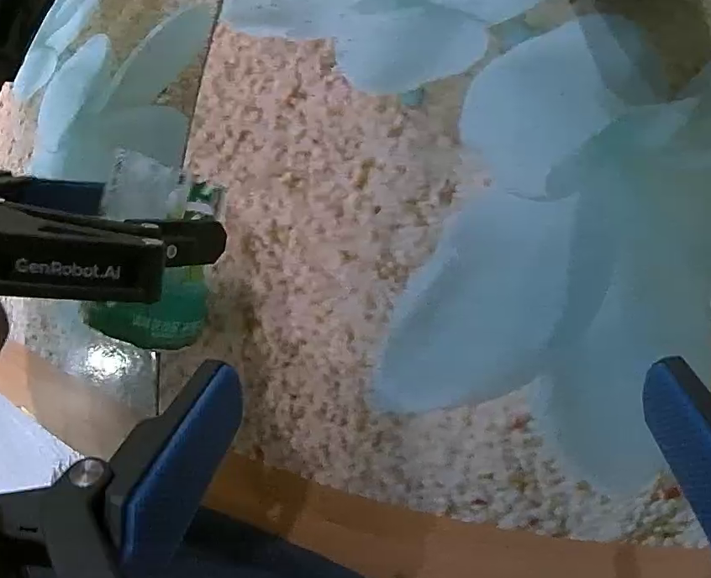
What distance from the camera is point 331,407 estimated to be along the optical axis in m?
0.234

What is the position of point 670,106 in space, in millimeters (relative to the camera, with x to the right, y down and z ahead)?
(126, -72, 170)

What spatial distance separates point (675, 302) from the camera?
17.5cm

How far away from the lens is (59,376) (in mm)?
320

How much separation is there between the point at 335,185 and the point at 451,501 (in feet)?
0.494

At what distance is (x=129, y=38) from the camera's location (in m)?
0.285

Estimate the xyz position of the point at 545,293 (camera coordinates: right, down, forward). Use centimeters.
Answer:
(7.5, 0.3, 19.5)

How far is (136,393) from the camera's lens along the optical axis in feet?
0.938

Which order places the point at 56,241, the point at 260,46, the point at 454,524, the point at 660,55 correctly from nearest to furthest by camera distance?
the point at 56,241 < the point at 660,55 < the point at 454,524 < the point at 260,46

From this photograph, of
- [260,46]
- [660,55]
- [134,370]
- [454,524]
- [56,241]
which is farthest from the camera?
[134,370]

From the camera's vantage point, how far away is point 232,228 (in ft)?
0.824

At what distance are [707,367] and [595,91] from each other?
0.124 m

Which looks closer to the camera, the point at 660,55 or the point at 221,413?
the point at 221,413

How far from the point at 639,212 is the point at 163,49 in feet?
0.894

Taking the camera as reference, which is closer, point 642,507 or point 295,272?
point 642,507

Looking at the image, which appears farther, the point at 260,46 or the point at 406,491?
the point at 260,46

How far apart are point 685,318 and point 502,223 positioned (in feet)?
0.279

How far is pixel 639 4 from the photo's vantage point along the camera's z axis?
0.171 metres

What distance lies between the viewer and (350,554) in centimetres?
23.6

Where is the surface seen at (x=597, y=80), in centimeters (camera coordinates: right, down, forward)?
(9.8, -8.5, 18.2)

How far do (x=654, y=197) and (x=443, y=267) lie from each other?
91 mm

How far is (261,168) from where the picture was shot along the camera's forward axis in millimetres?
244

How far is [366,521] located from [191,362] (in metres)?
0.120
